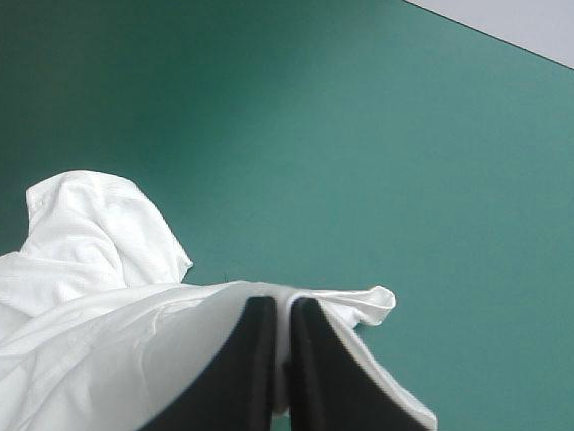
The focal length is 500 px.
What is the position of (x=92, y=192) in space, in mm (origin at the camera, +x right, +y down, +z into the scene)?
(-170, -20, 432)

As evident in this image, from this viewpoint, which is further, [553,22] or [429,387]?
[553,22]

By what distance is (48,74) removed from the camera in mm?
477

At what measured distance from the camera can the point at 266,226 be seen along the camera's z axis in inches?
17.72

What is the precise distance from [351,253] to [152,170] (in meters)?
0.198

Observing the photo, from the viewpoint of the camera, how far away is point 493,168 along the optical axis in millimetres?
499

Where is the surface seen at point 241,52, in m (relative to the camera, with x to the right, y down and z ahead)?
(-0.048, -0.169, 0.512)

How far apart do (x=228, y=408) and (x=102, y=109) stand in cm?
45.0

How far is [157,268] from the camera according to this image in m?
0.422

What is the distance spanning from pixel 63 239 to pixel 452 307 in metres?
0.337

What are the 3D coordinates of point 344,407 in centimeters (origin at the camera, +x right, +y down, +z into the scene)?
(0.9, 2.8, 7.5)

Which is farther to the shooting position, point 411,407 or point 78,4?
point 78,4

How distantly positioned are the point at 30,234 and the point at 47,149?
0.282 ft

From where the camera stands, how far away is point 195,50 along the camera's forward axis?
0.506 meters

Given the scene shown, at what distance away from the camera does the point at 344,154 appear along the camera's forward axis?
1.591 ft

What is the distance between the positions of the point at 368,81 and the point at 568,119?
0.214 metres

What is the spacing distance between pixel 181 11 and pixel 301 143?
0.641 ft

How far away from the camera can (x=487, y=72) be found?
0.539 metres

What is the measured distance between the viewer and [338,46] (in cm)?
52.8

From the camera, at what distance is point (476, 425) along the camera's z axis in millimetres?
414

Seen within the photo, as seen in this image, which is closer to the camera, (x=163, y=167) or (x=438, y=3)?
(x=163, y=167)
